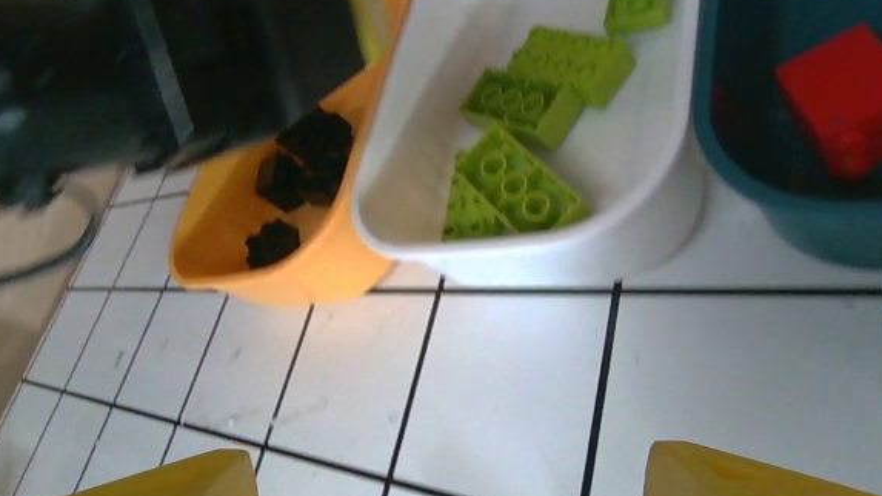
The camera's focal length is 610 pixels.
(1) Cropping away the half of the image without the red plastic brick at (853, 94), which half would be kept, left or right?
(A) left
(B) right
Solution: (B) right
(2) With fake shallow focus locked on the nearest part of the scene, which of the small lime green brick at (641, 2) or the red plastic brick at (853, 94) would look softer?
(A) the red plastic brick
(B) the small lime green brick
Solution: (B) the small lime green brick
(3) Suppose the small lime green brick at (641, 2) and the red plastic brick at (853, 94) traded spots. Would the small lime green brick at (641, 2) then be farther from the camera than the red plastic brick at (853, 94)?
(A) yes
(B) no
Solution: (B) no
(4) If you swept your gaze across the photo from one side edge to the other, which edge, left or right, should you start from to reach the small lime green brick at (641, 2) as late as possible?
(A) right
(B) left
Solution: (B) left
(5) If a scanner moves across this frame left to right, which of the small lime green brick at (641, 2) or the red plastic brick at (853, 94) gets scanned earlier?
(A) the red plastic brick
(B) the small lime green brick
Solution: (B) the small lime green brick
